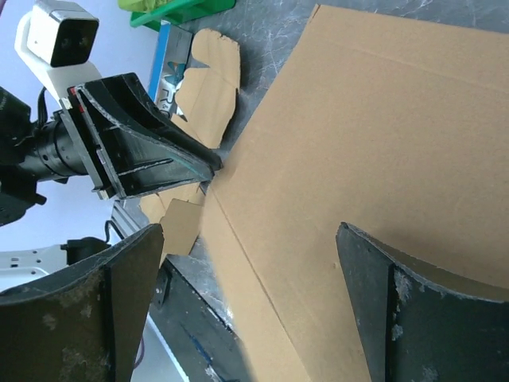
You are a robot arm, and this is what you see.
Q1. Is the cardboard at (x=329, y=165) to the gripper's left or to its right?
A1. right

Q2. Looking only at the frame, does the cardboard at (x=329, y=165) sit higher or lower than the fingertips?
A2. higher

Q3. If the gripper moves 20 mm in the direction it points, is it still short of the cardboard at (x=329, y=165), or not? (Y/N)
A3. Y

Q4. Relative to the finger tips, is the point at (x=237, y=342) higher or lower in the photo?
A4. lower

